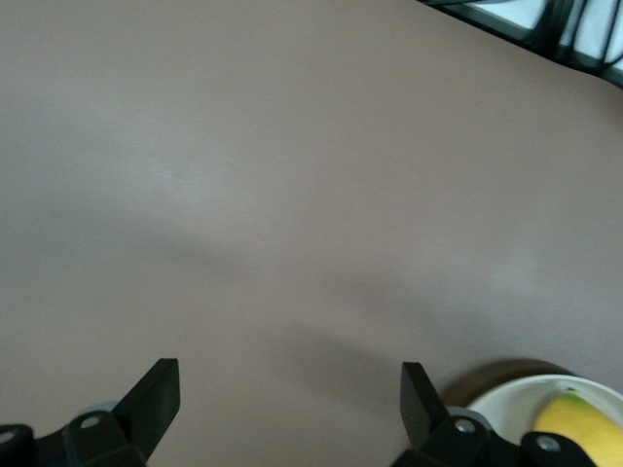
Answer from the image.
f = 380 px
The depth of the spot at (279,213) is 319 millimetres.
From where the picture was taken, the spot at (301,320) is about 321 millimetres away.
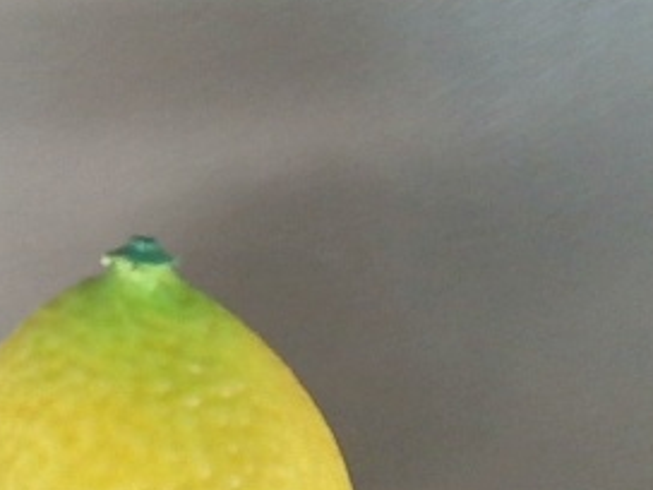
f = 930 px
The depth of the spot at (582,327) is 262 millimetres.
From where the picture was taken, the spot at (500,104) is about 244 millimetres away.
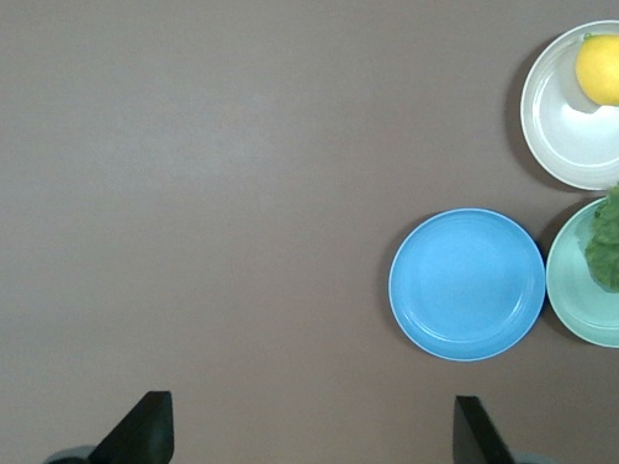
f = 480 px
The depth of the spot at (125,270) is 659 millimetres.
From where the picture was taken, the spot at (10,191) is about 660 millimetres away.
